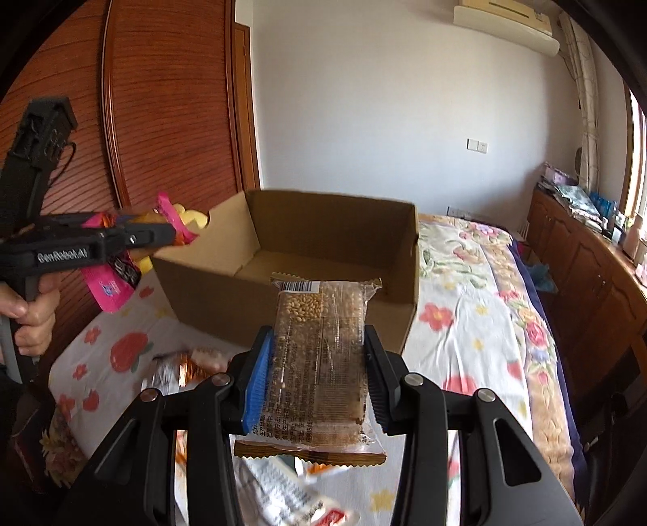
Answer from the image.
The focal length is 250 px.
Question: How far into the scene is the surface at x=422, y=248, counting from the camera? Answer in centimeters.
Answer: about 96.4 cm

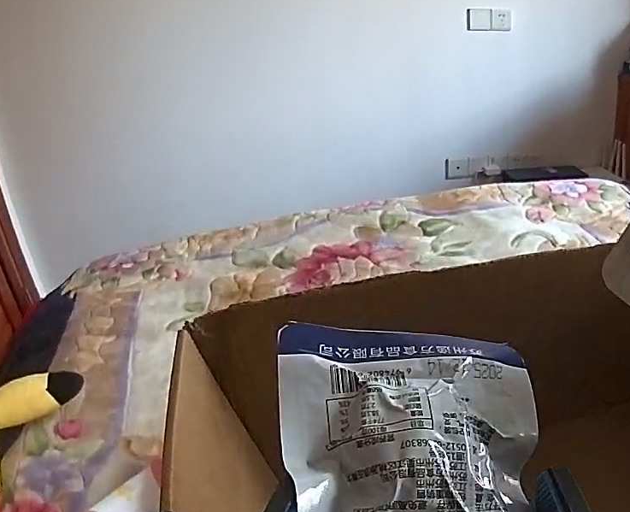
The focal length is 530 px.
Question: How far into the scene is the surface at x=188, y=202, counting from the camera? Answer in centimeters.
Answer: about 183.1 cm

